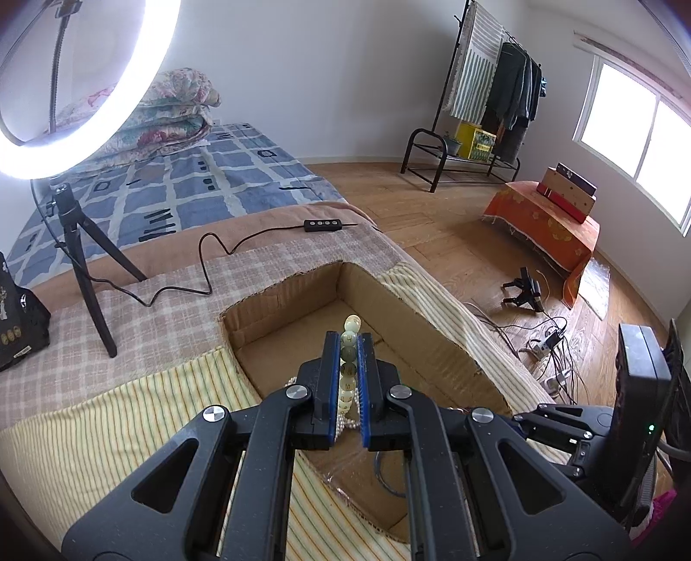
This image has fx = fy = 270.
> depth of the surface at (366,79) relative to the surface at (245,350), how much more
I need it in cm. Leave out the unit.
113.5
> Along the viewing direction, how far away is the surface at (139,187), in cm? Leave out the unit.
53.5
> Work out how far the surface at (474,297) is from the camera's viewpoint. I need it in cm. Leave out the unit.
92.4
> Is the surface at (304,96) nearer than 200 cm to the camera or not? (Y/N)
Y
